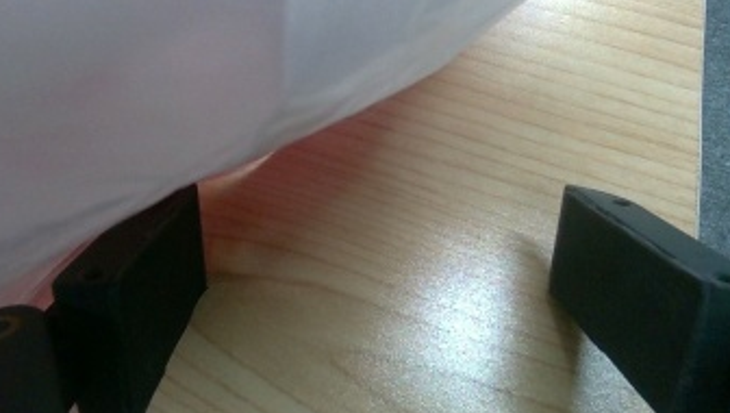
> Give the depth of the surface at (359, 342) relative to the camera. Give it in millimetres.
98 millimetres
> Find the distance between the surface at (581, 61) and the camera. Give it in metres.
0.136 metres
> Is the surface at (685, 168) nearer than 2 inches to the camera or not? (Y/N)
N
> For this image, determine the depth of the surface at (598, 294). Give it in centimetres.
7.9 centimetres
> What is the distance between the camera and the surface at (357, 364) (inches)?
3.8 inches
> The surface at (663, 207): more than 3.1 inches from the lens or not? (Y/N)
Y
